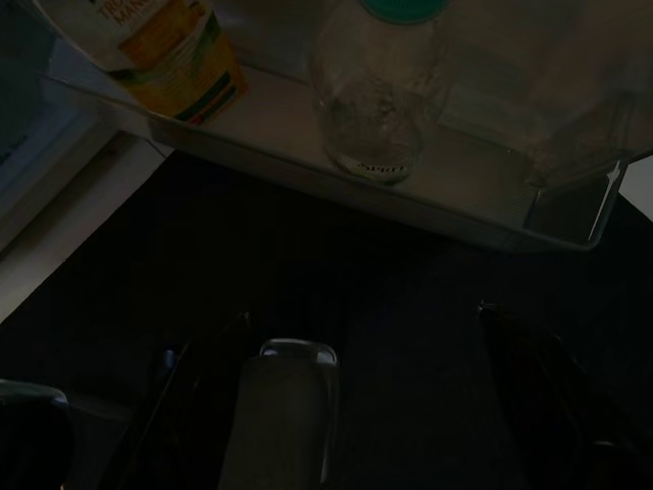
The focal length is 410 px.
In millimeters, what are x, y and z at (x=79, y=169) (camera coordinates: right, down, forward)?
(-354, -98, 585)

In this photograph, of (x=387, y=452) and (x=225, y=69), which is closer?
(x=225, y=69)

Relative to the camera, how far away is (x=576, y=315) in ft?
1.929

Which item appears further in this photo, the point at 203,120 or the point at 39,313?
the point at 39,313

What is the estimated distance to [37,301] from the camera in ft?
1.991

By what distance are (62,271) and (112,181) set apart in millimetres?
152

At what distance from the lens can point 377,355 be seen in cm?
58.6

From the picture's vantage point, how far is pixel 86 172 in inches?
23.99

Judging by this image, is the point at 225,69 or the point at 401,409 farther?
the point at 401,409

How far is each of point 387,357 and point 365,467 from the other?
155 mm

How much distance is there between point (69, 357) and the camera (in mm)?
600

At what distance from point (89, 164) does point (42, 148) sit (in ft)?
0.259

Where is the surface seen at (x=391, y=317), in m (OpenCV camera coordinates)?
(0.090, 0.113, 0.588)

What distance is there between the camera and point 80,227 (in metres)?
0.610

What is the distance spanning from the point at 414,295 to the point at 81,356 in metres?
0.493

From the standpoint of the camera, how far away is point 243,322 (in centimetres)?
12.9

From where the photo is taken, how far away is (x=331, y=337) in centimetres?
58.8
